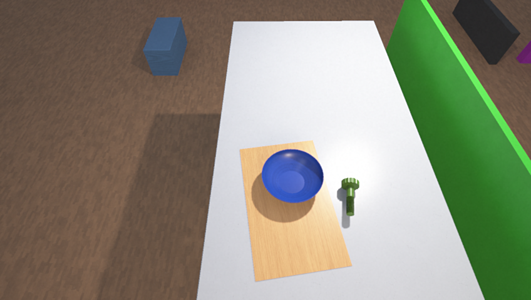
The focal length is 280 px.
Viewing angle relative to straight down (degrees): 36
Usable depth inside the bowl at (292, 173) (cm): 4.2
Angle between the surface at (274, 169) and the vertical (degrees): 57
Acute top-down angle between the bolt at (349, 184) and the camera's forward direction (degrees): 11
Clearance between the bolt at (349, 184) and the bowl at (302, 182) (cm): 5.1
